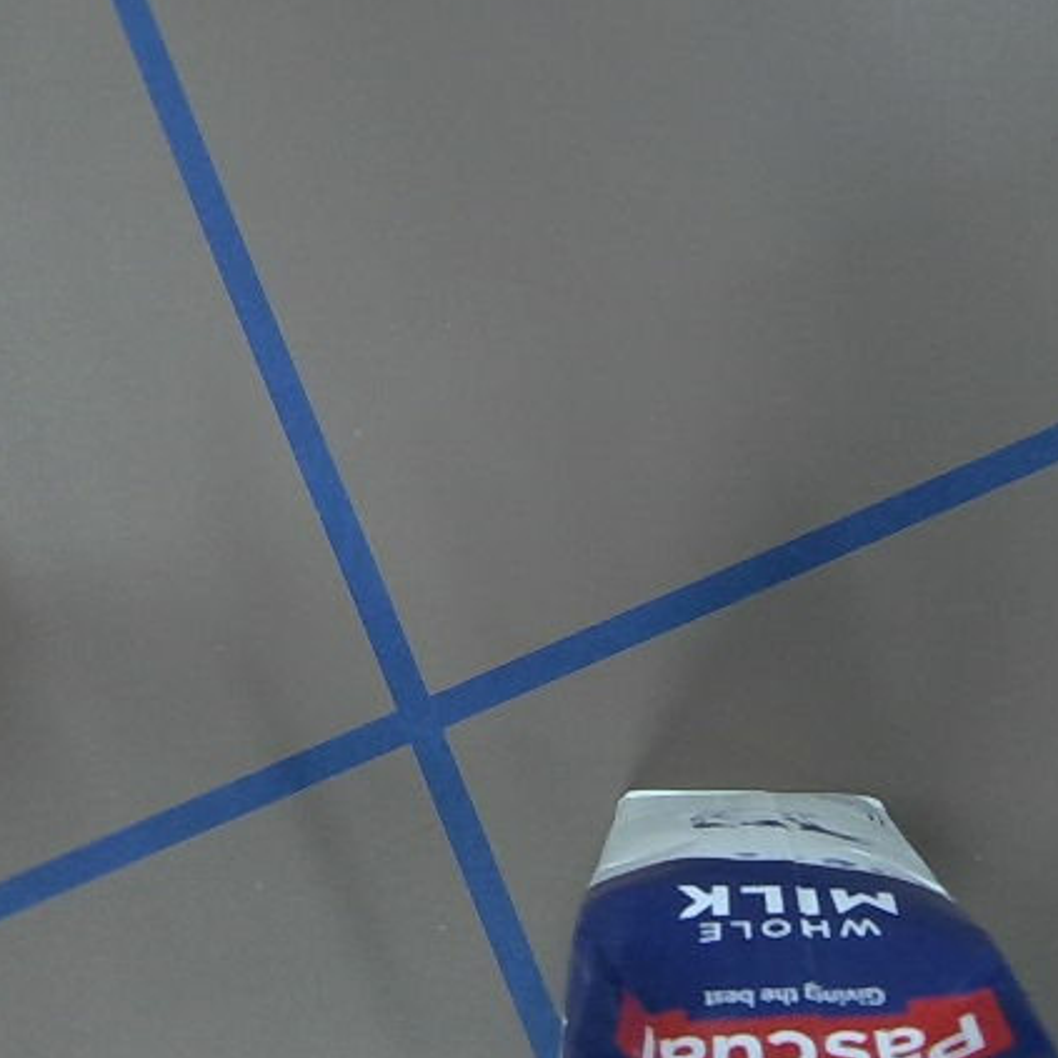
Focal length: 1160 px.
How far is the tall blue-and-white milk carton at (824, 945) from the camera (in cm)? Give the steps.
Physical size ≈ 7.1 cm
Edge pixels: (574, 945), (994, 945)
Size in pixels = 994 - 574 = 420 px
Distance = focal length · physical size / size in pixels = 1160 · 7.1 / 420 = 19.6 cm
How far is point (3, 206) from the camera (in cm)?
35.0
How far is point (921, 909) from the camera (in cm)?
20.1
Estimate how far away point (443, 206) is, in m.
0.345
